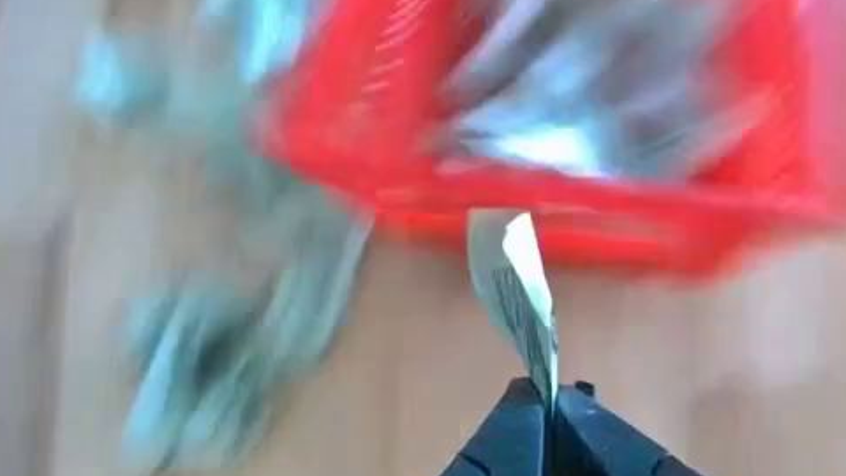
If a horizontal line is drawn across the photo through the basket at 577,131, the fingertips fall below it.
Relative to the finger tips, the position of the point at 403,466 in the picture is lower.
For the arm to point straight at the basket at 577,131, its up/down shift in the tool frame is 43 mm up.
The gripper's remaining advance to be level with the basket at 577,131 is 105 mm.
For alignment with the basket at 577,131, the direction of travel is right.
